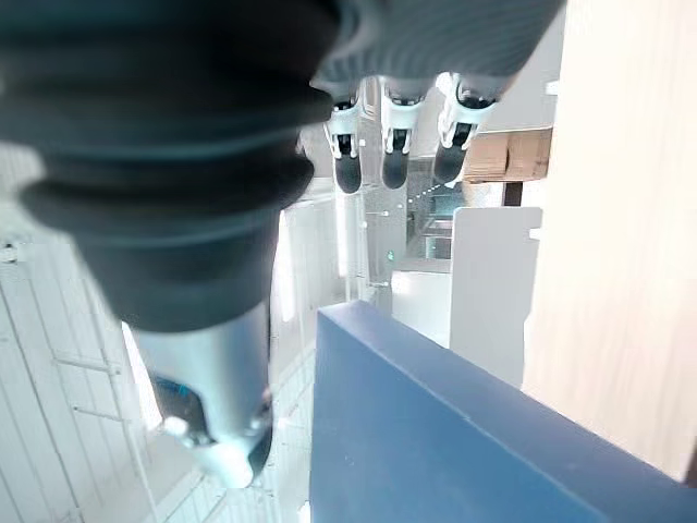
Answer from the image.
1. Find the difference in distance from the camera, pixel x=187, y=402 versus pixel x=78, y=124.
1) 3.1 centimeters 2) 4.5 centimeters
1
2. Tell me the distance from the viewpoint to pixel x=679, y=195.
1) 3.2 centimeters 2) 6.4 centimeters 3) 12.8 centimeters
3
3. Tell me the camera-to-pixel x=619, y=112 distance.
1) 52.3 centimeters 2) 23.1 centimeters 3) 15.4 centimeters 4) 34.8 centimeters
3
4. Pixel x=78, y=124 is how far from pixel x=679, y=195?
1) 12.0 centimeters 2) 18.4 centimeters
2
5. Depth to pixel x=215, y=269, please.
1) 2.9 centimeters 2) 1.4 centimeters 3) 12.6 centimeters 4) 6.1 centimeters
4
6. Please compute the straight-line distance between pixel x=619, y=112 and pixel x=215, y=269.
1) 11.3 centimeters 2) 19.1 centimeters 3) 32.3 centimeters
2
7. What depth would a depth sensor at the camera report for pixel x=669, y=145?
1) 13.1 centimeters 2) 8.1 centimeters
1
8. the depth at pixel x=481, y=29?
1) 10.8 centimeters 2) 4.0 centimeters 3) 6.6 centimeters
3
